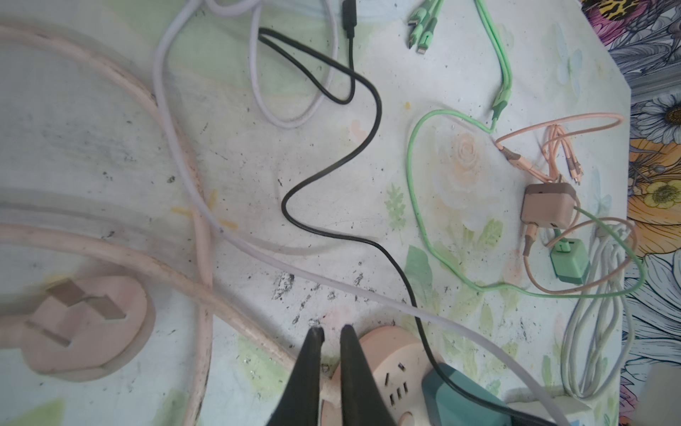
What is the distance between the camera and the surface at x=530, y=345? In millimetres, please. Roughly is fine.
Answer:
305 mm.
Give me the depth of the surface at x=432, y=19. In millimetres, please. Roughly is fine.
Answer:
217 mm.
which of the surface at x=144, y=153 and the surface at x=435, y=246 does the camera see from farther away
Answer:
The surface at x=435, y=246.
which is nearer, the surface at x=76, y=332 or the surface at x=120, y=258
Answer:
The surface at x=76, y=332.
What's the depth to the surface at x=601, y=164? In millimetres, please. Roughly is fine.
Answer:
440 mm.
